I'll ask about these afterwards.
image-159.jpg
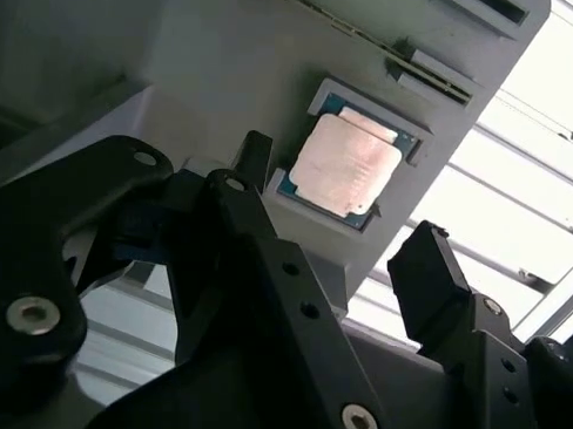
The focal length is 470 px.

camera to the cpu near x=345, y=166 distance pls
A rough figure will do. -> approximately 216 mm
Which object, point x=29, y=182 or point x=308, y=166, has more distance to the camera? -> point x=308, y=166
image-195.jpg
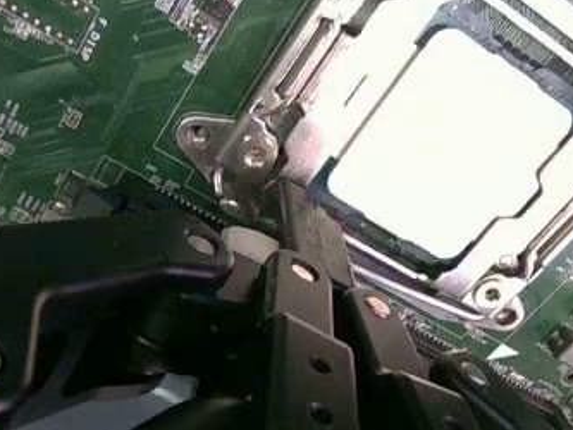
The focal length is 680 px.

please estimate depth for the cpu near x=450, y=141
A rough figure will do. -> approximately 152 mm
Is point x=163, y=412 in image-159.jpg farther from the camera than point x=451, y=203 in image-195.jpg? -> no
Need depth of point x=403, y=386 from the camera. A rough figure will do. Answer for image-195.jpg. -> approximately 99 mm
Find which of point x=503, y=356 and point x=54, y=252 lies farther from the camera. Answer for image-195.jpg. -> point x=503, y=356
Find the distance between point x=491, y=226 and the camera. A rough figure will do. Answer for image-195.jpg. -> approximately 164 mm
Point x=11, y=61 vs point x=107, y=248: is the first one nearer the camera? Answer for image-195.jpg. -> no
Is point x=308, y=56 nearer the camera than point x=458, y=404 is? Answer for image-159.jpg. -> no
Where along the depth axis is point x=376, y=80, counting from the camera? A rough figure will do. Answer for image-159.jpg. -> approximately 211 mm
